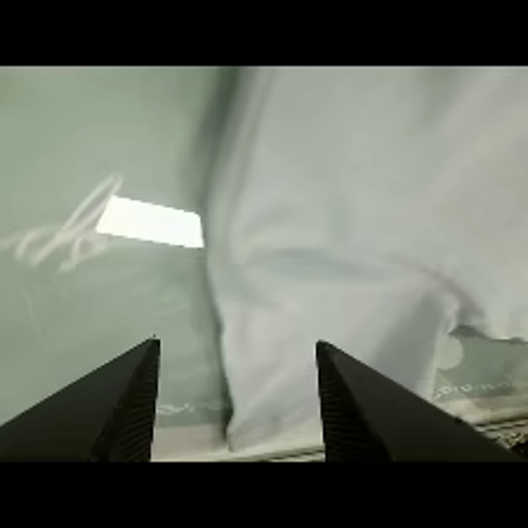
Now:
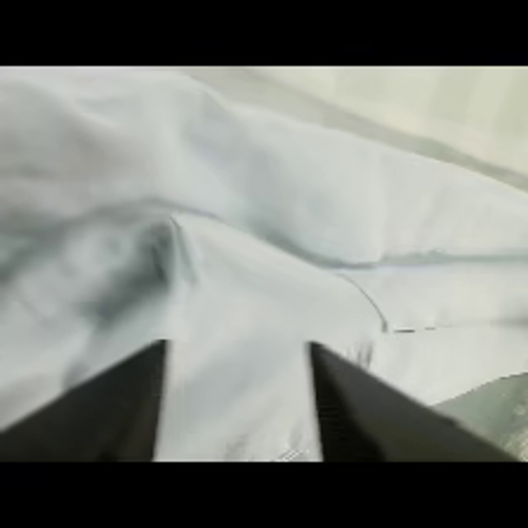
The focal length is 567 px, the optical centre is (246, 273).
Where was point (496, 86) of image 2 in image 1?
out of view
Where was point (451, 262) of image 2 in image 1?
out of view
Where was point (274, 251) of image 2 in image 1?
out of view
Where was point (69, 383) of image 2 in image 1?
out of view
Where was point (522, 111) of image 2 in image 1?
out of view
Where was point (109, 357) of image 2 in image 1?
out of view
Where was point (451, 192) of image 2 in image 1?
out of view
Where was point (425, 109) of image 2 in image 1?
out of view
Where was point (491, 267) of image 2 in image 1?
out of view
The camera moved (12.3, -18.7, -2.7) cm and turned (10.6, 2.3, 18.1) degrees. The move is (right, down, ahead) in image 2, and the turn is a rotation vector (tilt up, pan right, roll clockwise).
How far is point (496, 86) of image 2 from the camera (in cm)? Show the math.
Match in image 1: out of view, so can't triangulate
Depth: about 33.0 cm
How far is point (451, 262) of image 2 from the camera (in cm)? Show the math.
Match in image 1: out of view, so can't triangulate
Depth: about 38.2 cm
